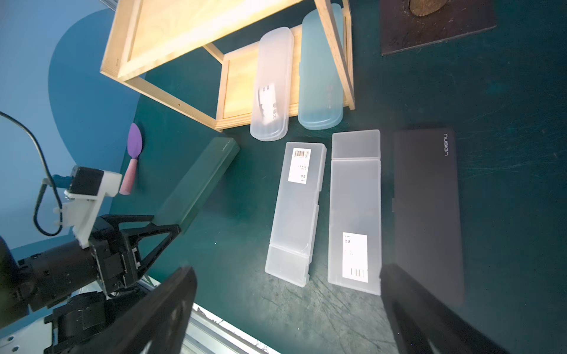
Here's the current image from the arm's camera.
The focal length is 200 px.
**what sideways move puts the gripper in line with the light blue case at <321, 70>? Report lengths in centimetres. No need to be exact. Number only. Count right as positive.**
6

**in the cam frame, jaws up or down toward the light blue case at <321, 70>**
up

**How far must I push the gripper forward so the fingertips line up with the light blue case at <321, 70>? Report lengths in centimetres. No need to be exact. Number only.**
32

